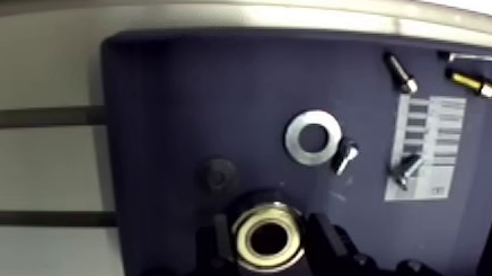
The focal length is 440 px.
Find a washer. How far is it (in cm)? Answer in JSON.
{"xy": [318, 117], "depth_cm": 16.7}
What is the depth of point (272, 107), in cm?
16.8
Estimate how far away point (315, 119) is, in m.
0.167
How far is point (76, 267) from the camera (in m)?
0.210
